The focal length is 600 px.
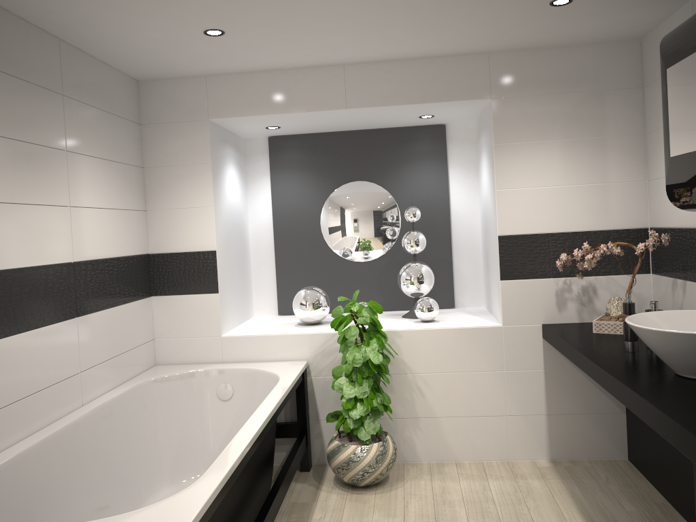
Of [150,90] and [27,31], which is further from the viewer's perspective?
[150,90]

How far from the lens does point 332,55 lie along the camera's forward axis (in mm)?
3573

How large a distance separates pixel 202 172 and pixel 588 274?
2.50m

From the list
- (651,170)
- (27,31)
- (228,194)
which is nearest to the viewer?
(27,31)

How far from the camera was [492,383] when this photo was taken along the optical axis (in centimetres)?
374

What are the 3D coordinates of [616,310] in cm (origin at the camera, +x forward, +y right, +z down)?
(337, 150, 39)

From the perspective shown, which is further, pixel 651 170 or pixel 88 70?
pixel 651 170

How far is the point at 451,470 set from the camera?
3649 mm

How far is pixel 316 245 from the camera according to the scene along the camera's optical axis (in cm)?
465

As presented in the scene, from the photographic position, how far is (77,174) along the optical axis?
3112 millimetres

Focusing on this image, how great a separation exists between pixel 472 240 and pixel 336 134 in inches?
51.8

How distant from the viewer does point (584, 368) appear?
282 centimetres

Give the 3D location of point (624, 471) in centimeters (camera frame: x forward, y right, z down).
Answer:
(351, 161, 134)

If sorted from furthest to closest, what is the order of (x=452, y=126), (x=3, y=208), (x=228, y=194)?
1. (x=452, y=126)
2. (x=228, y=194)
3. (x=3, y=208)

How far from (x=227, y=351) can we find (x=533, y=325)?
1942mm

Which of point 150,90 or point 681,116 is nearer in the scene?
point 681,116

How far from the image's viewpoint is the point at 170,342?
12.9 ft

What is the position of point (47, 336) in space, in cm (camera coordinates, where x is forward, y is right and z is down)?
(278, -139, 44)

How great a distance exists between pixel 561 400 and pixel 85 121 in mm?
3195

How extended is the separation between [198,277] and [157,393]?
758mm

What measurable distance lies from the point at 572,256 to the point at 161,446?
8.89 ft

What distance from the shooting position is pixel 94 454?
292 centimetres

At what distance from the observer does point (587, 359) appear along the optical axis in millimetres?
2769
